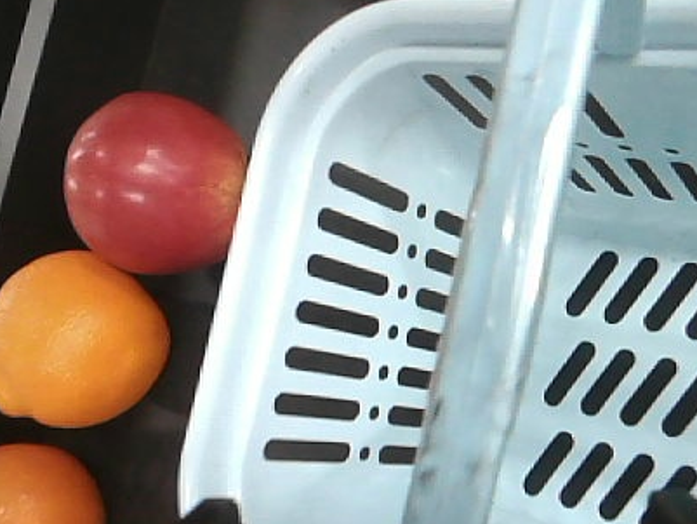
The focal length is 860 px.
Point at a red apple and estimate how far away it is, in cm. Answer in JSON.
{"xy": [157, 180], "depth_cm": 42.5}
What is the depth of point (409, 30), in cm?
26.4
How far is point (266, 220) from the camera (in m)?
0.28
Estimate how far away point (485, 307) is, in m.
0.13
